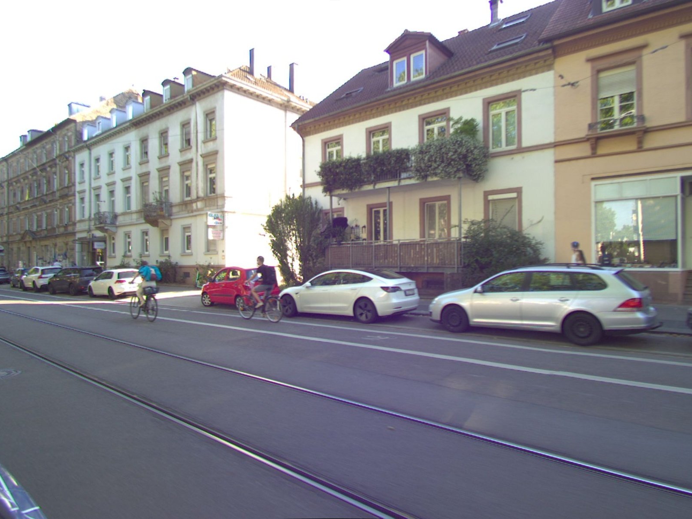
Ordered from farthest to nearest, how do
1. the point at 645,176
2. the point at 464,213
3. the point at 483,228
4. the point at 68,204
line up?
the point at 68,204 > the point at 464,213 > the point at 483,228 > the point at 645,176

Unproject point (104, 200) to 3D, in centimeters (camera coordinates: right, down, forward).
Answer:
(-2089, -499, 3689)

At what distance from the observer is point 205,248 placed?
88.7 ft

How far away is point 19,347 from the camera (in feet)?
26.3

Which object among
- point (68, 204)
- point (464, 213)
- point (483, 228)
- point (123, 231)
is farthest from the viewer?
point (68, 204)

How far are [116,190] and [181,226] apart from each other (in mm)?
10555

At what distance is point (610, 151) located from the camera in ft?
44.0

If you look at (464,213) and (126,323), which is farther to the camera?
(464,213)

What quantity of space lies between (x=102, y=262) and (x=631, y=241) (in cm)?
4084

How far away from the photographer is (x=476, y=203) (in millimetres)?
16109

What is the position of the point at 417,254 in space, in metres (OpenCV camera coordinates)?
(2.63, -0.16, 16.00)

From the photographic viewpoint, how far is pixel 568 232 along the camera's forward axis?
46.5 feet

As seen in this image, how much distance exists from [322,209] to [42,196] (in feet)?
137

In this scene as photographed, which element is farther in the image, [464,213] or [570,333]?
[464,213]

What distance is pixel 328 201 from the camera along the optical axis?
20.7 m

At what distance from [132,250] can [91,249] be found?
5.14 metres

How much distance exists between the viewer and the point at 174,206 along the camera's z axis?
29339 mm

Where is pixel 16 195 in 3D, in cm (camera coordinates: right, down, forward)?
(-4098, -775, 5290)

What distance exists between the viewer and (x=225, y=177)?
84.6ft

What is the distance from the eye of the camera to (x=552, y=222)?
47.6 feet

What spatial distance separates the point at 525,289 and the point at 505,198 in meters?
7.40

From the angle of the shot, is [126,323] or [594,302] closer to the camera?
[594,302]

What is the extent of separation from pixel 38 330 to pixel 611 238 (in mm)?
16089
